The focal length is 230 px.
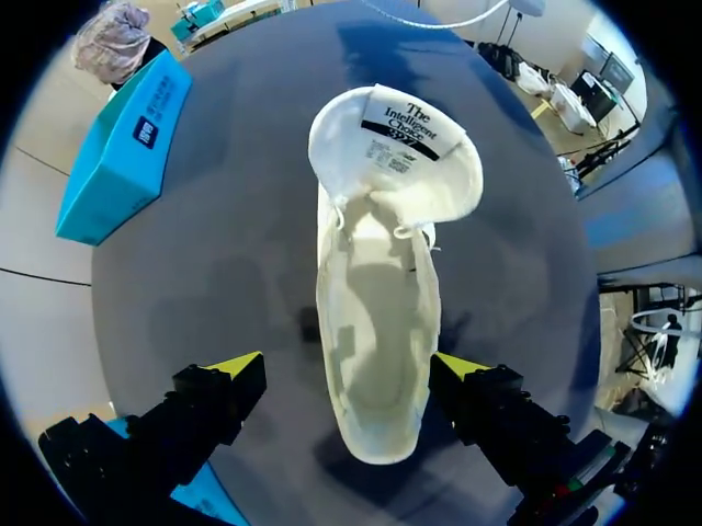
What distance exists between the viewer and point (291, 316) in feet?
0.761

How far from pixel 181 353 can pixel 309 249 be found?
0.754 feet

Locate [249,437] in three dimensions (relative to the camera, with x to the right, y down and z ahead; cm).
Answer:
(-12.6, 21.5, 21.6)

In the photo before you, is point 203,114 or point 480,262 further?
point 203,114

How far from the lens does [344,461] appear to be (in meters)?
0.203

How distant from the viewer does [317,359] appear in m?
0.224

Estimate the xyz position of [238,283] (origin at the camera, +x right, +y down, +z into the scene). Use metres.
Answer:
(-0.125, 0.017, 0.242)

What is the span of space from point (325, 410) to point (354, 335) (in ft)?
0.312

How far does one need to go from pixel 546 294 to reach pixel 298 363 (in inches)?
11.87

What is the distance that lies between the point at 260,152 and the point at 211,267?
16.1 centimetres

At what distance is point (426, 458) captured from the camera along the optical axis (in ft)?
0.637

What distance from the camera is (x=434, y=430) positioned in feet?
0.654

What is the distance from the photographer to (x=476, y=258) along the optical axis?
0.724 feet

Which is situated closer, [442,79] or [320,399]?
[320,399]

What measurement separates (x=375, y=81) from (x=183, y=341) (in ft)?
1.510

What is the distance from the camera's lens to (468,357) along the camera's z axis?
8.18 inches

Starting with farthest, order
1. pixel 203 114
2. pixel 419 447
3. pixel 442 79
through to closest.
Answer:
pixel 203 114 > pixel 442 79 > pixel 419 447

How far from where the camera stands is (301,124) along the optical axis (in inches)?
10.38

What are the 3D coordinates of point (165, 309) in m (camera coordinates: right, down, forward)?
(-0.261, 0.059, 0.249)

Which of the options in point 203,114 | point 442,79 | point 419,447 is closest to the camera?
point 419,447

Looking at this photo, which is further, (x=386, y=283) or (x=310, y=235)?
(x=310, y=235)

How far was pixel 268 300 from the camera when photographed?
23.6cm

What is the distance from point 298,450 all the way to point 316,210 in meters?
0.284
